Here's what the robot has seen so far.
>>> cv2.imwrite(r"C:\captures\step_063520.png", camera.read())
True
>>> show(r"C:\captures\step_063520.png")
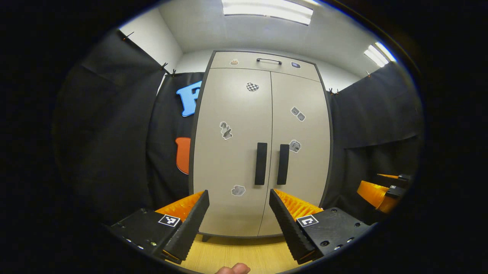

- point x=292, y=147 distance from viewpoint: 37 centimeters
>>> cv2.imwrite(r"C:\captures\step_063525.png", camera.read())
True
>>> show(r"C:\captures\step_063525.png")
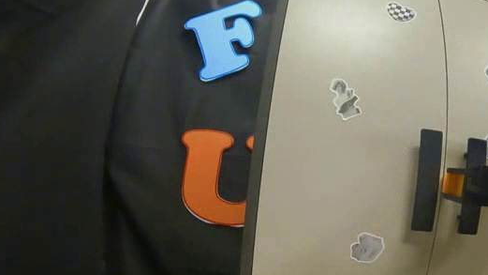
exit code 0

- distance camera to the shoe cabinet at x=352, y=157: 36 centimeters
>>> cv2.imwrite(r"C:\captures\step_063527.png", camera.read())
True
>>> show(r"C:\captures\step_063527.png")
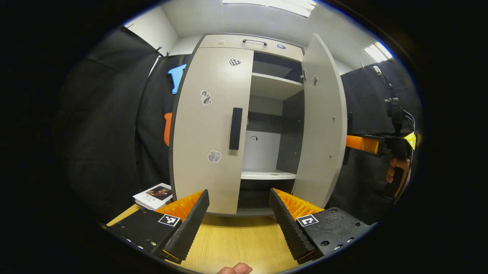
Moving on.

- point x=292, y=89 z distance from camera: 46 centimeters
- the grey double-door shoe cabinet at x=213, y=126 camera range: 38 centimeters
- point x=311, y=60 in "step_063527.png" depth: 33 centimeters
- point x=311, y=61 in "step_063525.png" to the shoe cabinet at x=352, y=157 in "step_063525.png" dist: 16 centimeters
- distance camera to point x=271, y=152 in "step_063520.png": 36 centimeters
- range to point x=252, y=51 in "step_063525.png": 89 centimeters
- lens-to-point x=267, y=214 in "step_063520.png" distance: 34 centimeters
